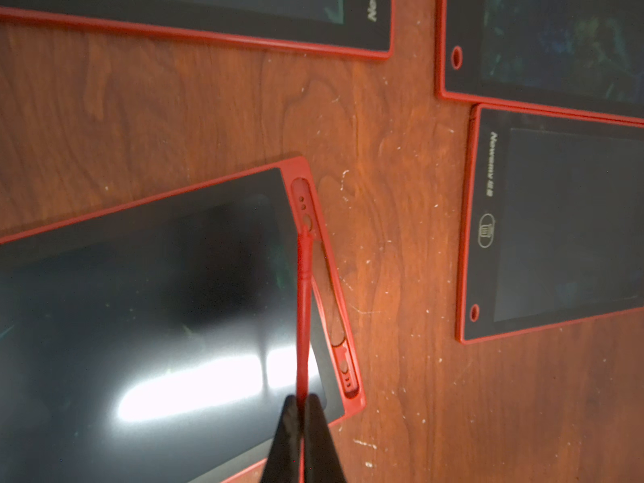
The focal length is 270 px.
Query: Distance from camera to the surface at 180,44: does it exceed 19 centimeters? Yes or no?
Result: No.
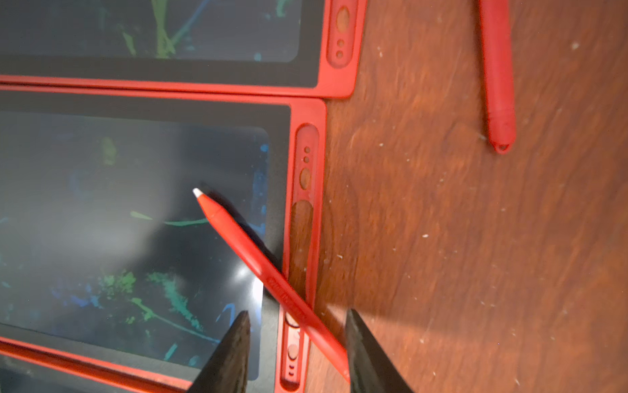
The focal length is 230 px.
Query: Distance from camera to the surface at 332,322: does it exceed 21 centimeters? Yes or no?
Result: No.
